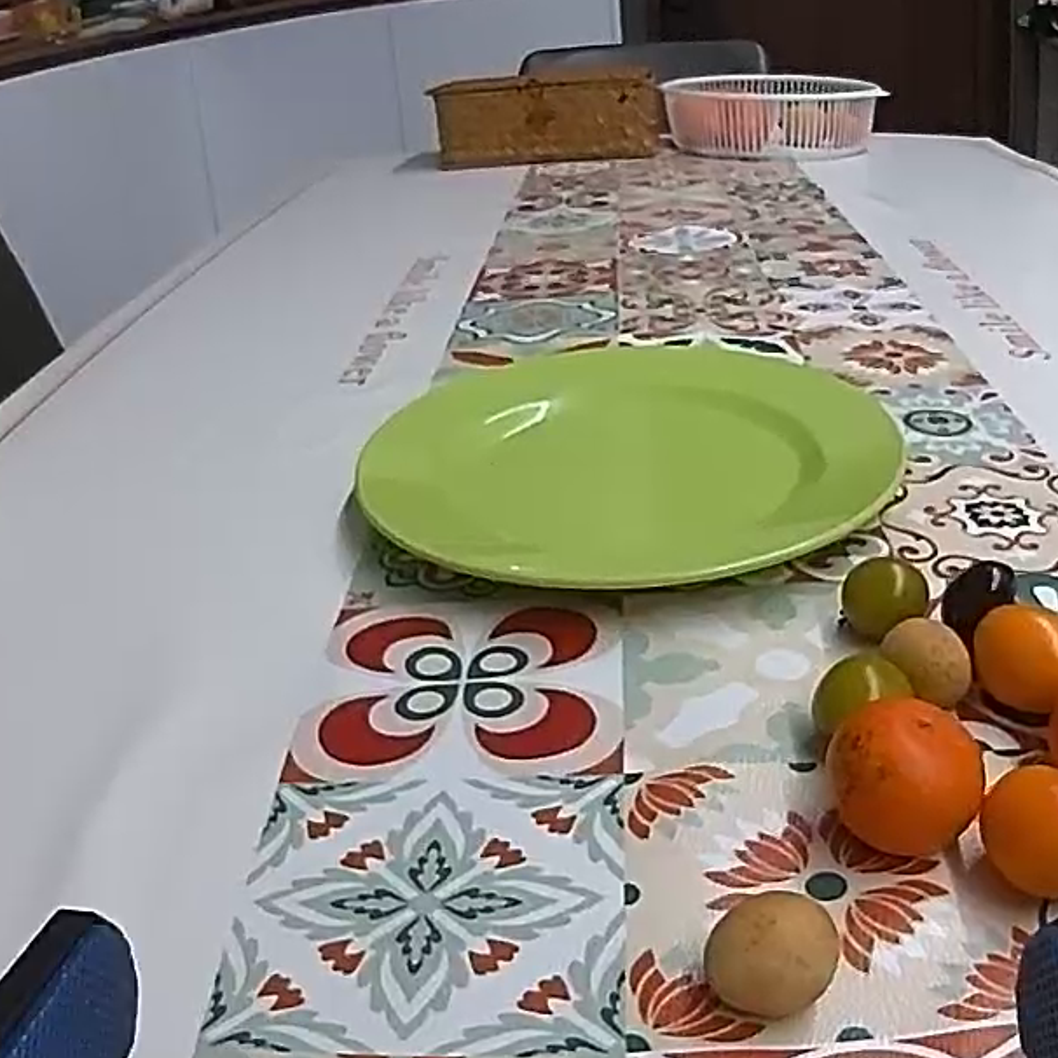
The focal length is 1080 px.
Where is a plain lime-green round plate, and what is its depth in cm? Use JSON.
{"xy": [671, 465], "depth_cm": 43.4}
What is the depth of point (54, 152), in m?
1.39
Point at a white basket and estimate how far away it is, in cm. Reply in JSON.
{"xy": [709, 110], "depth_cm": 109.3}
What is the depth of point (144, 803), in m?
0.29
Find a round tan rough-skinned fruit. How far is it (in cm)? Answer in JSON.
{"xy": [777, 945], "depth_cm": 21.0}
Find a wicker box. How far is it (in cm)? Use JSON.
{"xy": [592, 110], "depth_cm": 110.4}
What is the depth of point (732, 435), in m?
0.45
